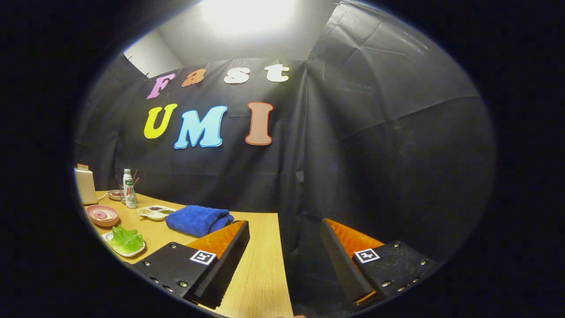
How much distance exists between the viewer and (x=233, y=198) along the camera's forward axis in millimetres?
621

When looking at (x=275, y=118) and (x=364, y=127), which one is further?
(x=275, y=118)

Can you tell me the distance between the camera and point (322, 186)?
0.590 m

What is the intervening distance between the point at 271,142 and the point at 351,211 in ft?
1.588

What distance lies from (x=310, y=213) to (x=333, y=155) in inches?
12.31

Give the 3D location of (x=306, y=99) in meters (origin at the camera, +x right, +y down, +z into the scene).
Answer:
(0.104, -0.382, 0.659)

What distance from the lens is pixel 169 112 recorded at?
579 millimetres

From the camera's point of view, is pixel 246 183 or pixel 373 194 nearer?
pixel 373 194

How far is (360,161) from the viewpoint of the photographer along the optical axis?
50.6 cm

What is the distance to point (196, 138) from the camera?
0.601 m

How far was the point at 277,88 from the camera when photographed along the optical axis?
2.054 ft

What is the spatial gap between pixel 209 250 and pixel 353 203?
550mm

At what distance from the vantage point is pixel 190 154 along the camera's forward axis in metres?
0.604

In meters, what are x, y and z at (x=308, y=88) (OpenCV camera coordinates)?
(0.111, -0.444, 0.633)

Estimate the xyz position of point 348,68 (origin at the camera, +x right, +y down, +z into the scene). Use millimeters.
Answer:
(313, -551, 514)

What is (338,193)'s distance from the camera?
1.810 ft

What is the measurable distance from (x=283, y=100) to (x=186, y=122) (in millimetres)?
525

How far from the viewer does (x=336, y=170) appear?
1.873 feet

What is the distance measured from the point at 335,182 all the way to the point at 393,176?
24.4 centimetres

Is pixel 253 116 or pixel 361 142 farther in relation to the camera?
pixel 253 116

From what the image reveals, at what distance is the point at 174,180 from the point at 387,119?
1046mm
